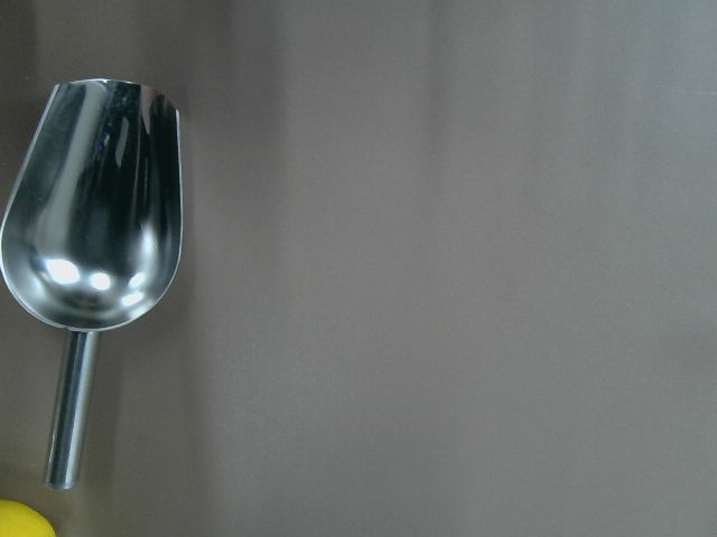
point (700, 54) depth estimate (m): 0.35
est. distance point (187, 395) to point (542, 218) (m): 0.27
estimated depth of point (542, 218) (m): 0.36
